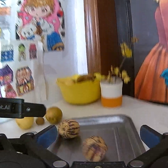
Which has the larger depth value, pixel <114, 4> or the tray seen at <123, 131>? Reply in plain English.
I think pixel <114, 4>.
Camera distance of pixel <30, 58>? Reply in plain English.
Roughly 47.2cm.
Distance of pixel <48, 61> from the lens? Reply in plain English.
54.2cm or so.
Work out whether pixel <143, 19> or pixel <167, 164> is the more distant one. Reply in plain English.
That's pixel <143, 19>.
